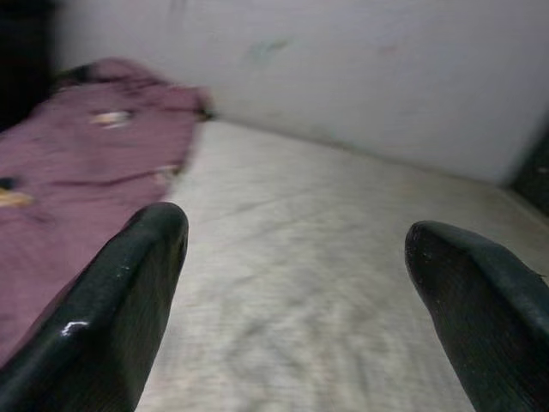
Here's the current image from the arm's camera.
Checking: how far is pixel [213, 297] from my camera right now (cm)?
57

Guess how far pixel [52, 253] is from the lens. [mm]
532

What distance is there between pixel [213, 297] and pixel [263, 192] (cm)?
39

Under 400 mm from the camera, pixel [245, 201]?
nope

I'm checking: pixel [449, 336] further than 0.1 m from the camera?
nope

